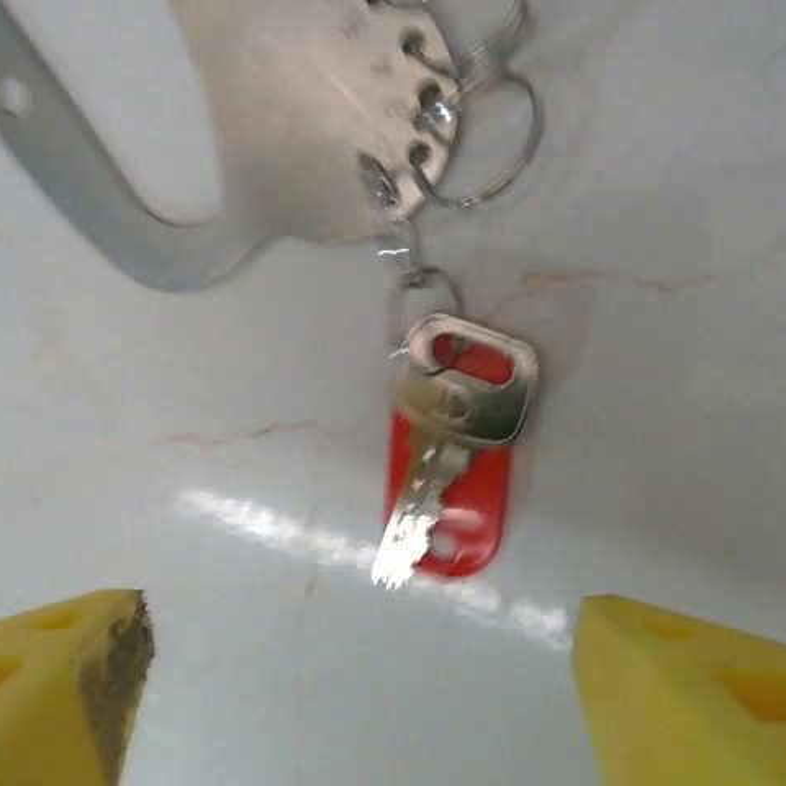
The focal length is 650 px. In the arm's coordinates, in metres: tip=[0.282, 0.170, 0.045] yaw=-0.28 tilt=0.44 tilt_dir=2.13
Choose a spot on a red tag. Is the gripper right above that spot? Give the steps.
Red tag: at (467, 533)
Where the gripper would land: (416, 540)
Offset right in the picture ≈ 0.010 m
Offset up in the picture ≈ 0.003 m
Picture right, in the arm's axes = (cos(yaw), sin(yaw)) = (cos(-0.28), sin(-0.28)) = (0.961, -0.276)
Picture up, in the arm's axes = (-sin(yaw), cos(yaw)) = (0.276, 0.961)
Move = offset right * picture right + offset up * picture up = 0.010 * (0.961, -0.276) + 0.003 * (0.276, 0.961) = (0.010, 0.000) m
Target = tip + move = (0.282, 0.170) + (0.010, 0.000) = (0.292, 0.170) m
Length of the move = sqrt(0.010^2 + 0.000^2) = 0.010 m
Lined up (within 0.02 m)? 0.010 < 0.02, so yes
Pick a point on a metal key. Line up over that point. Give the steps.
Metal key: at (460, 413)
Where the gripper would land: (416, 540)
Offset right in the picture ≈ 0.007 m
Offset up in the picture ≈ 0.026 m
Picture right, in the arm's axes = (cos(yaw), sin(yaw)) = (cos(-0.28), sin(-0.28)) = (0.961, -0.276)
Picture up, in the arm's axes = (-sin(yaw), cos(yaw)) = (0.276, 0.961)
Move = offset right * picture right + offset up * picture up = 0.007 * (0.961, -0.276) + 0.026 * (0.276, 0.961) = (0.014, 0.023) m
Target = tip + move = (0.282, 0.170) + (0.014, 0.023) = (0.296, 0.193) m
Length of the move = sqrt(0.014^2 + 0.023^2) = 0.027 m
Lined up to begin with (within 0.02 m)? 0.027 >= 0.02, so no
